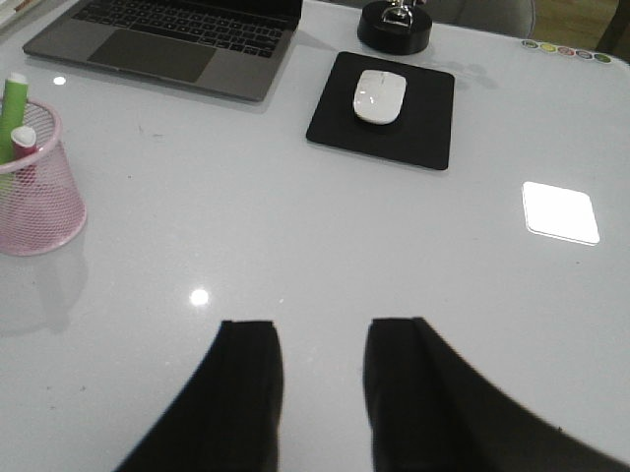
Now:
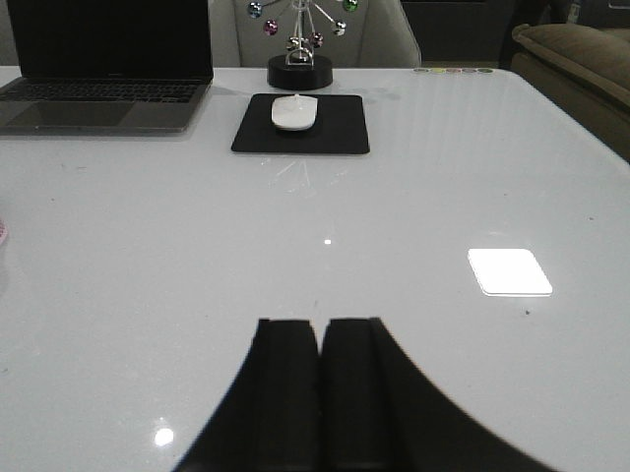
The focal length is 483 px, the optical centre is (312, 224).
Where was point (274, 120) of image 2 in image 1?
[355, 106]
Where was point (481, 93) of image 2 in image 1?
[589, 96]
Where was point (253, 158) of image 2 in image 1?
[326, 154]
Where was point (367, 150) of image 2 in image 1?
[445, 166]
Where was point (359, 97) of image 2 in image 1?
[452, 78]
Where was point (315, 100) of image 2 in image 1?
[403, 85]
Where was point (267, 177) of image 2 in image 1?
[337, 185]
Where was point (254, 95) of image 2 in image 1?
[339, 54]
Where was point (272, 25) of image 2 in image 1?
out of view
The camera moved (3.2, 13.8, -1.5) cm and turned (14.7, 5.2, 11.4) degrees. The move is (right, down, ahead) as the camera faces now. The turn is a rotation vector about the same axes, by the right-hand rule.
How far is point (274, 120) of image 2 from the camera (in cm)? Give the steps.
Same point in image 1: (355, 106)
Lens distortion: small
Corrected for the turn = (355, 106) rotated by (-14.7, -5.2, -11.4) degrees = (299, 230)
Disparity in y = 230 - 120 = 110 px
Pixels from centre = 230 - 224 = 6 px
Depth = (focal length * move down - pixels from centre * move ahead) / disparity = (483 * 13.8 - 6 * (-1.5)) / 110 = (6665.4 - (-9)) / 110 = 6674.4 / 110 = 60.7 cm
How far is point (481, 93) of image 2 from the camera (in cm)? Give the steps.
Same point in image 1: (589, 96)
Lens distortion: small
Corrected for the turn = (589, 96) rotated by (-14.7, -5.2, -11.4) degrees = (507, 182)
Disparity in y = 182 - 93 = 89 px
Pixels from centre = 182 - 224 = -42 px
Depth = (focal length * move down - pixels from centre * move ahead) / disparity = (483 * 13.8 - (-42) * (-1.5)) / 89 = (6665.4 - 63) / 89 = 6602.4 / 89 = 74.2 cm
